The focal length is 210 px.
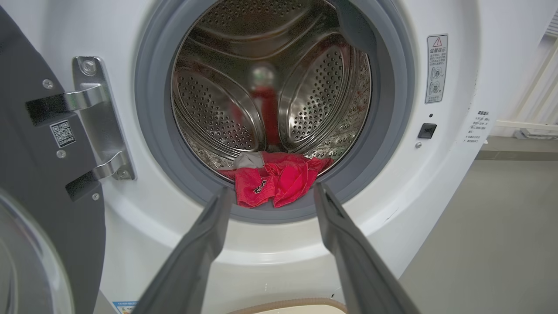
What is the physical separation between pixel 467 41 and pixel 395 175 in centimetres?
19.0

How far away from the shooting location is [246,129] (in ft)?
2.003

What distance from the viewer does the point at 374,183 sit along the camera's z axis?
32.9 cm

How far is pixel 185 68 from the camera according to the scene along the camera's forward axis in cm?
50.0

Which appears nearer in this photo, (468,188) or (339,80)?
(339,80)

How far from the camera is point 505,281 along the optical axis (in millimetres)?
575

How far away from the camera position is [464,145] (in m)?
0.293

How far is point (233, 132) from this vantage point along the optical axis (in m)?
0.605

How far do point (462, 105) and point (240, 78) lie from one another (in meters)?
0.446

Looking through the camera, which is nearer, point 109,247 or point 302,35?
point 109,247

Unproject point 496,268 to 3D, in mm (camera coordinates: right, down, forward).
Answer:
(671, 360, 615)

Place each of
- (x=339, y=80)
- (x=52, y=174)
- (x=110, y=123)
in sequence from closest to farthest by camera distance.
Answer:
(x=52, y=174) < (x=110, y=123) < (x=339, y=80)

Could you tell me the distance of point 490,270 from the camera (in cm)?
60.8

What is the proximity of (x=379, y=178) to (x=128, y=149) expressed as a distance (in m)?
0.338

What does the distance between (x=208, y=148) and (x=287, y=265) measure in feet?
1.099

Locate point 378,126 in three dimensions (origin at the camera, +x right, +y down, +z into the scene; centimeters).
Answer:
(14.2, -3.4, 30.1)

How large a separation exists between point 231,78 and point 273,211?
359 millimetres

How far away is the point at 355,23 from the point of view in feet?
0.824

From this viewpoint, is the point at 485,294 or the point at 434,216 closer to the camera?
the point at 434,216

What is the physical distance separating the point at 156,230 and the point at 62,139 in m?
0.173

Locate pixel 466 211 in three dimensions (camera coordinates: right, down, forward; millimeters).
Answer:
(764, 247, 841)

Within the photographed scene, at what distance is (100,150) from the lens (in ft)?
0.734

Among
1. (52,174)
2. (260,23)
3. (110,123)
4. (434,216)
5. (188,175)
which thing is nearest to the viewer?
(52,174)
